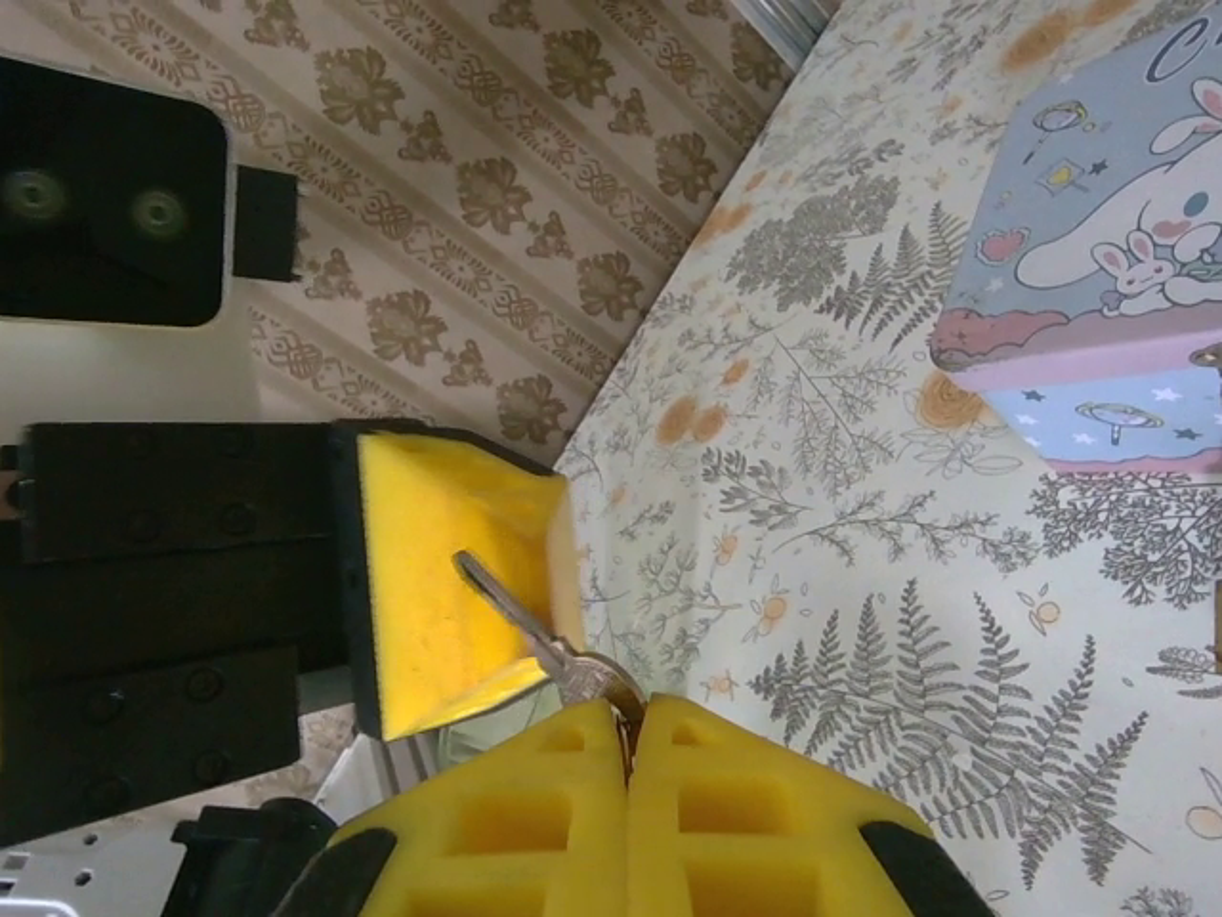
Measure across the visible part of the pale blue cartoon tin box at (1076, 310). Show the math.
Actual span ~ 14.2 cm
Edges: (1076, 71), (1076, 470)
Apparent span = 470 - 71 = 399 px
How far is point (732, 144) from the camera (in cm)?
74.9
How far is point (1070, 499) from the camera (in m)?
0.267
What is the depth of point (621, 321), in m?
0.735
